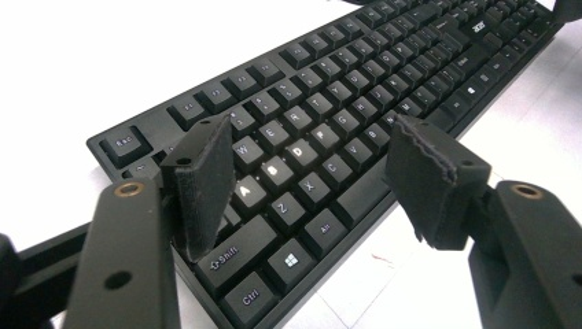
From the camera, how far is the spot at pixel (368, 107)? 19.1 cm
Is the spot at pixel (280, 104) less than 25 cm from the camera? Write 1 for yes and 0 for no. 1
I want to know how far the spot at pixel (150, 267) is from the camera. 5.6 cm
